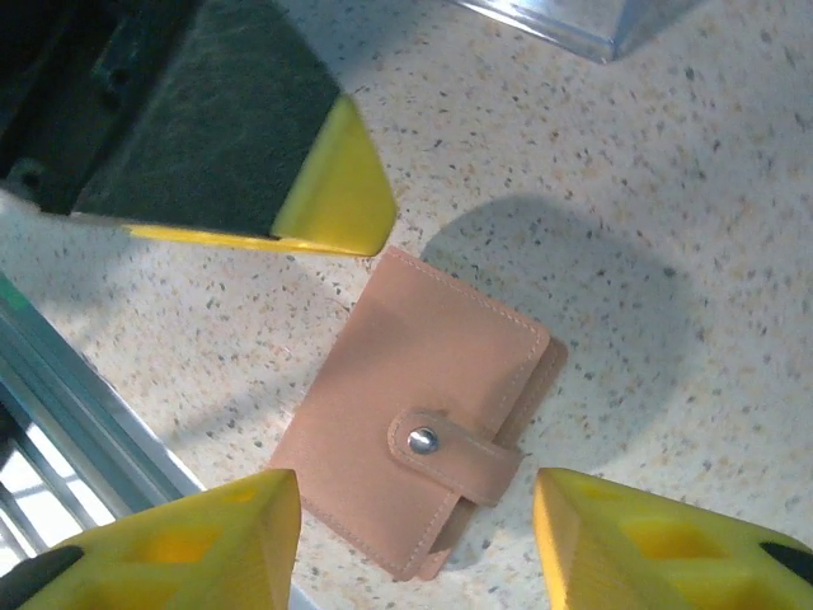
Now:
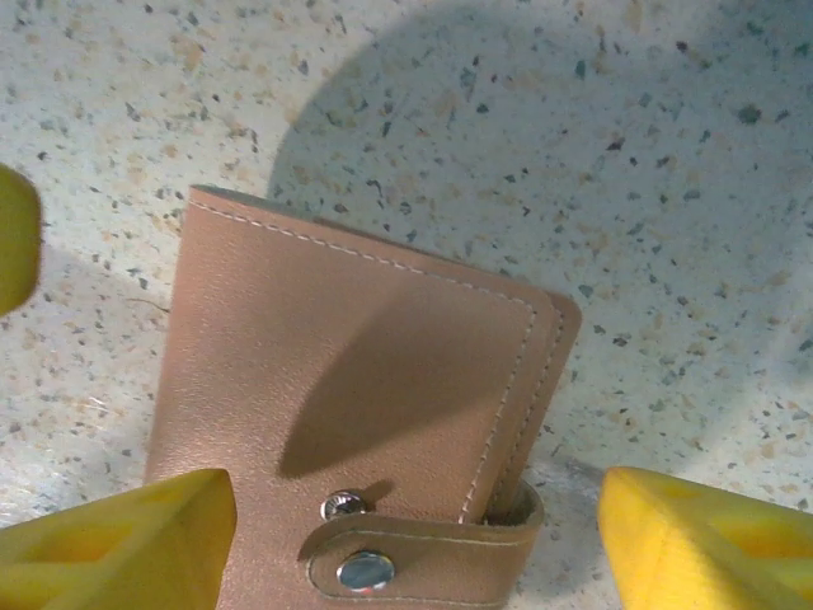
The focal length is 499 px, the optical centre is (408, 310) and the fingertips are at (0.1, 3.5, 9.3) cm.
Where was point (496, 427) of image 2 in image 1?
[508, 392]
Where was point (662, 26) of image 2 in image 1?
[631, 223]
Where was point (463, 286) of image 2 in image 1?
[507, 317]
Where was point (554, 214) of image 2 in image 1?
[564, 300]
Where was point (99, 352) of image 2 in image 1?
[299, 324]
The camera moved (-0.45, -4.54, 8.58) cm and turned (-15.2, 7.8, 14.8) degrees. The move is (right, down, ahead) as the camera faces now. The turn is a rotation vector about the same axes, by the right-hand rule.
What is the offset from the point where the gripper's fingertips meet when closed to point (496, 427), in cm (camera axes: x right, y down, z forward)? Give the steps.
Match in image 1: (508, 392)
Lens distortion: small
With the camera's turn undone = (508, 392) rotated by (15.2, -7.8, -14.8) degrees = (439, 241)
Disparity in y = 241 − 427 = -186 px
Pixels from centre = 241 − 310 = -69 px
Depth = (focal length × move down − pixels from centre × move ahead) / disparity = (499 × (-4.54) − (-69) × 8.58) / (-186) = (-2265.46 − (-592.02)) / (-186) = -1673.44 / (-186) = 9.0 cm
Right of the camera = (x − centre x) × depth / focal length = (496 − 408) × 9.0 / 499 = 1.6 cm
Down from the camera = (y − centre y) × depth / focal length = (427 − 310) × 9.0 / 499 = 2.1 cm
Offset = (right, down, depth) − fingertips = (1.6, 2.1, 9.0) − (0.1, 3.5, 9.3) = (1.5, -1.4, -0.3) cm
Between the fingers? maybe
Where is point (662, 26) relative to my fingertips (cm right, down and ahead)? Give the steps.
Match in image 1: (631, 223)
Lens distortion: small
With the camera's turn undone = (631, 223) rotated by (15.2, -7.8, -14.8) degrees = (524, 35)
Disparity in x = 524 − 662 = -138 px
Pixels from centre = 524 − 408 = 116 px
Depth = (focal length × move right − pixels from centre × move ahead) / disparity = (499 × (-0.45) − 116 × 8.58) / (-138) = (-224.55 − 995.28) / (-138) = -1219.83 / (-138) = 8.8 cm
Right of the camera = (x − centre x) × depth / focal length = (662 − 408) × 8.8 / 499 = 4.5 cm
Down from the camera = (y − centre y) × depth / focal length = (26 − 310) × 8.8 / 499 = -5.0 cm
Offset = (right, down, depth) − fingertips = (4.5, -5.0, 8.8) − (0.1, 3.5, 9.3) = (4.4, -8.5, -0.5) cm
Between the fingers? no
